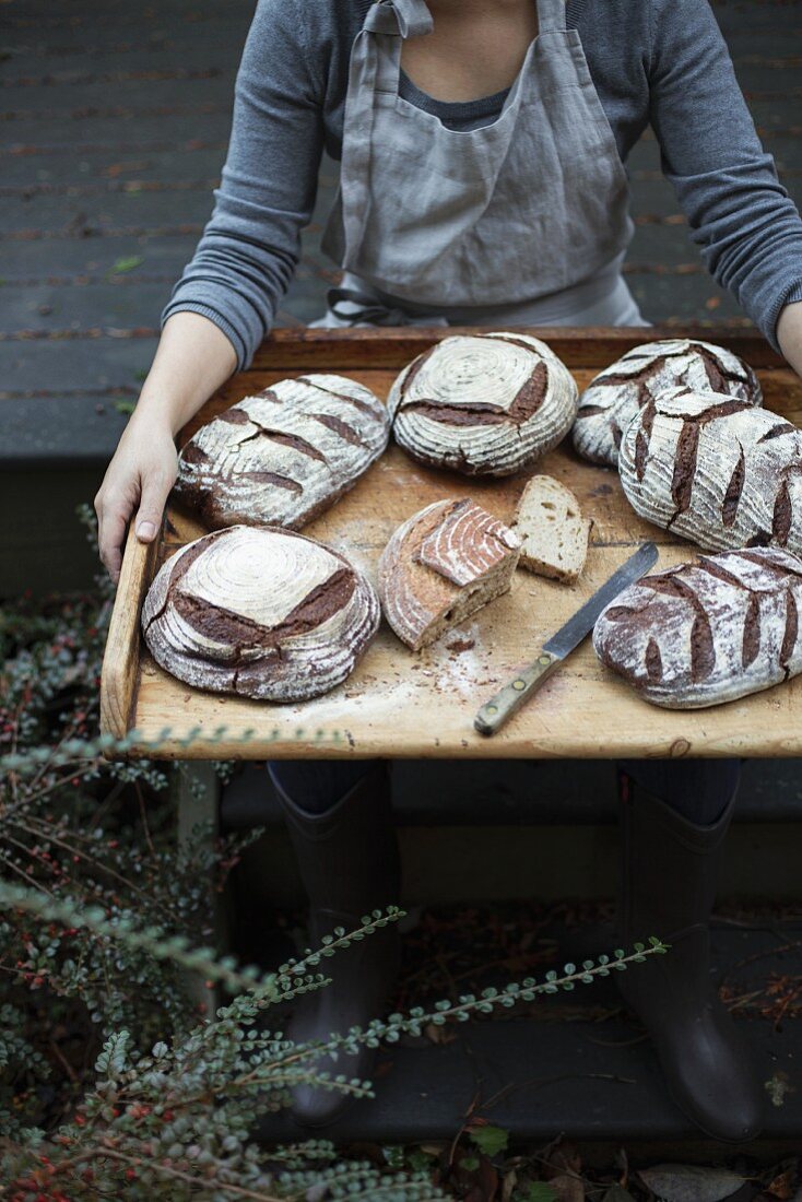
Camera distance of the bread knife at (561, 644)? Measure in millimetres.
~1428 mm

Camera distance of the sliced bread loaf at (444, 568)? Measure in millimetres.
~1433 mm

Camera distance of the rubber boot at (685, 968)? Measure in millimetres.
~1693 mm

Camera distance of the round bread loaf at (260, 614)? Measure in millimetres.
~1392 mm

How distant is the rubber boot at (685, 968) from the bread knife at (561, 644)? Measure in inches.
~18 in

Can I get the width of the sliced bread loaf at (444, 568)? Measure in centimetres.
~13 cm

